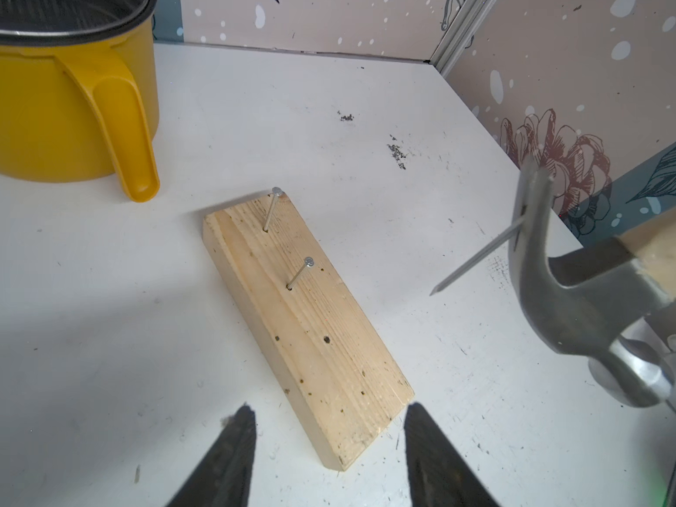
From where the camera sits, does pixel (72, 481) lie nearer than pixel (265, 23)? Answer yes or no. yes
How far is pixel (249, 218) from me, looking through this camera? 250 mm
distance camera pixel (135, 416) 192 mm
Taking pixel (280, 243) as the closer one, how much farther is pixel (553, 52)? 295 mm
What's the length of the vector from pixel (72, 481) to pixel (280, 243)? 189 mm
